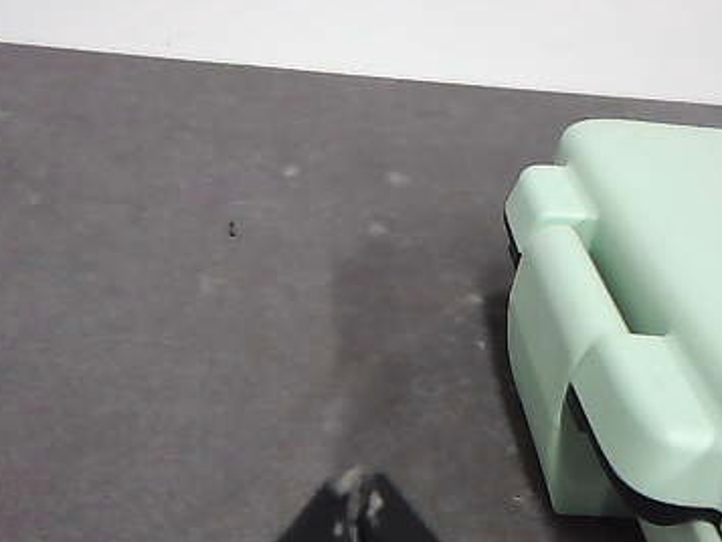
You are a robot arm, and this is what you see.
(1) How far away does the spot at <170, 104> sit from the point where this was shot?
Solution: The spot at <170, 104> sits about 62.7 cm away.
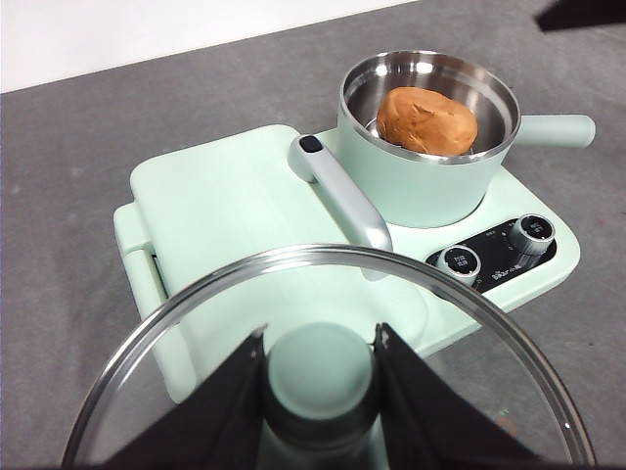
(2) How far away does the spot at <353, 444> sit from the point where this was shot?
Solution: The spot at <353, 444> sits about 10.3 cm away.
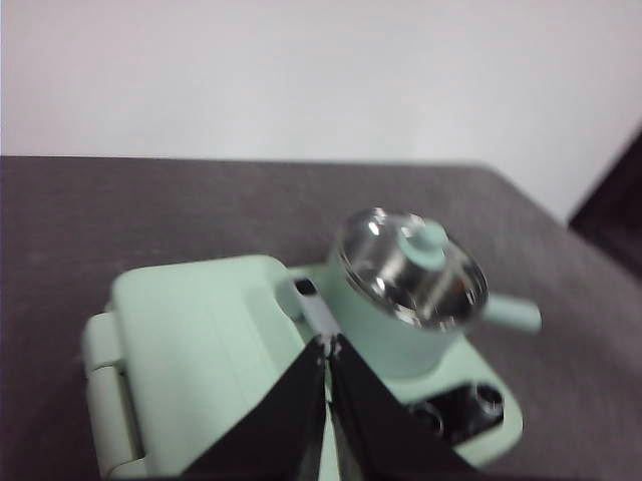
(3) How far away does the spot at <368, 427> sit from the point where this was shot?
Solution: The spot at <368, 427> sits about 7.7 cm away.
